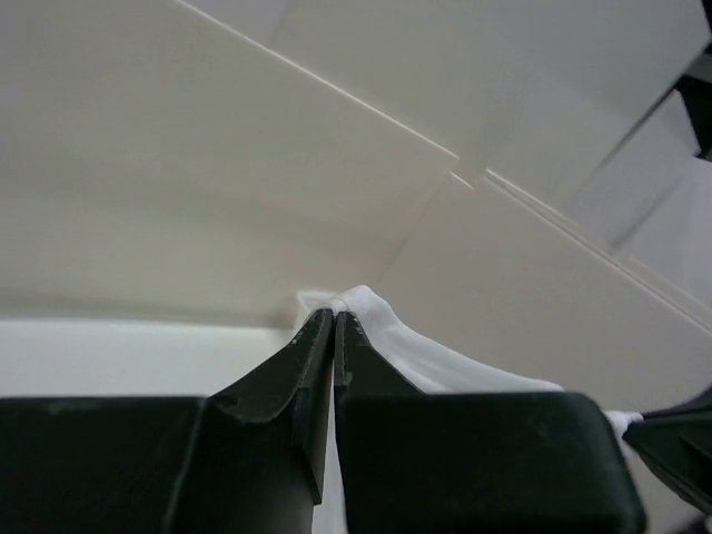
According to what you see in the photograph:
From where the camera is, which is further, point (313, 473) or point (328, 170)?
point (328, 170)

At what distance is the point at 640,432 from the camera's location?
25.8 centimetres

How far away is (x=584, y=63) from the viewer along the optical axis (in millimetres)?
1054

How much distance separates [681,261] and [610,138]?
929 millimetres

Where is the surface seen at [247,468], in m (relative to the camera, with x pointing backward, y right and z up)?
(-0.047, -0.011, -0.021)

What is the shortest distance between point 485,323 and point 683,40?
3.423 ft

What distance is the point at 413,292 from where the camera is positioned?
1.092 meters

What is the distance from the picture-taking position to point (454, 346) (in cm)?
99.0

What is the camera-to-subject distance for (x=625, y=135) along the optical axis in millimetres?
1363

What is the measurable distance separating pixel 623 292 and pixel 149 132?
0.831 metres

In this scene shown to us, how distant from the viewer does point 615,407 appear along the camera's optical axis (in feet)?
2.457

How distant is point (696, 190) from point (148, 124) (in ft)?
7.199

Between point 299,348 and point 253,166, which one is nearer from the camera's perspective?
point 299,348

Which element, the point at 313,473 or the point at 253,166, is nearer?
the point at 313,473

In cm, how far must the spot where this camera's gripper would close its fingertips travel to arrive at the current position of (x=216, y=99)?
61.9

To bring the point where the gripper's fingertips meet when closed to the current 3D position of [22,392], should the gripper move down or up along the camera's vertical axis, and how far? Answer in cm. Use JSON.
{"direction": "down", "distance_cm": 15.0}

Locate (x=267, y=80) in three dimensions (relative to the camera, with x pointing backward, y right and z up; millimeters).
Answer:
(-683, -127, 305)

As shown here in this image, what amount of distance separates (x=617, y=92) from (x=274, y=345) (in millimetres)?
1167

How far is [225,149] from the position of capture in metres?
0.719

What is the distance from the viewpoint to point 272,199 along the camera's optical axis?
2.725 ft

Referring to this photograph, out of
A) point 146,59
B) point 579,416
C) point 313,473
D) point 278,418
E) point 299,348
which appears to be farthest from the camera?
point 146,59

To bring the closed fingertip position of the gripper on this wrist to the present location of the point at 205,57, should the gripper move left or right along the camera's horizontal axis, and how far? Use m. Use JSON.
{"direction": "left", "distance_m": 0.200}

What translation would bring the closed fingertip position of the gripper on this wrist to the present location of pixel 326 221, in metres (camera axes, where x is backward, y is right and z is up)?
(-0.788, -0.041, 0.127)

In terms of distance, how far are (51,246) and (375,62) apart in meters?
0.621

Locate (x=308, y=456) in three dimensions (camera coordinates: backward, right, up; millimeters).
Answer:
(-76, -7, -32)

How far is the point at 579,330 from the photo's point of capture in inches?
31.66

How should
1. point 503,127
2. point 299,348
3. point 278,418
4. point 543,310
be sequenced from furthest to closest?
1. point 503,127
2. point 543,310
3. point 299,348
4. point 278,418
